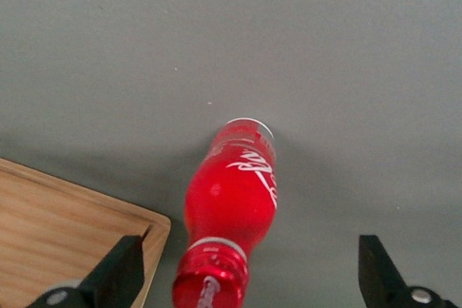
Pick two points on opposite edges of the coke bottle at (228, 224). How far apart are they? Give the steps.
Actual size: about 4.6 cm
Endpoints: (185, 208), (264, 237)
Apparent size = sqrt((264 - 185)^2 + (237 - 208)^2) = 84 px
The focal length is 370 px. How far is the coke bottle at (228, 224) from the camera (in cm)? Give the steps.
Depth = focal length * actual size / apparent size = 370 * 4.6 / 84 = 20.3 cm
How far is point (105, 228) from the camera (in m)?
0.274
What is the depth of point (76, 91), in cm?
30.5
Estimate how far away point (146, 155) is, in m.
0.320
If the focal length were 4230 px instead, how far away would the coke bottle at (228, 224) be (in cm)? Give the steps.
Depth = focal length * actual size / apparent size = 4230 * 4.6 / 84 = 231.6 cm
